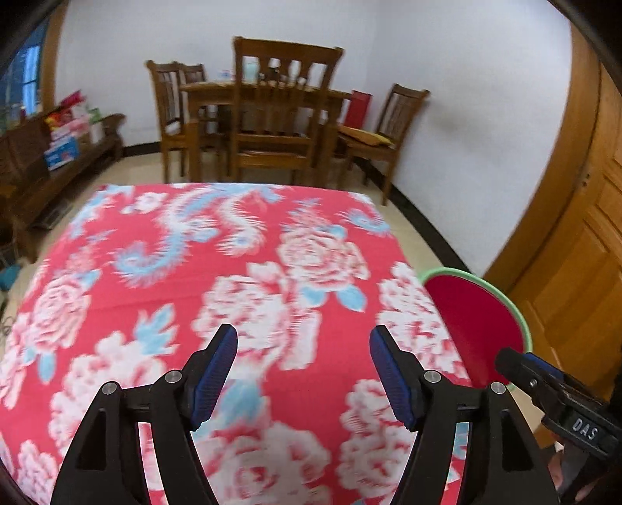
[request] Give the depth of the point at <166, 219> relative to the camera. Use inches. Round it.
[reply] Roughly 12in from the viewpoint.
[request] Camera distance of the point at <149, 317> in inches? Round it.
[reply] Roughly 8in from the viewpoint.
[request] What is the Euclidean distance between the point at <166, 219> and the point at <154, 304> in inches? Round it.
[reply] About 6in.
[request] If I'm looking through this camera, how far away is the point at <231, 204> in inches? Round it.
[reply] Around 14in.
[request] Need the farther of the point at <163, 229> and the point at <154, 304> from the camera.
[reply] I think the point at <163, 229>.
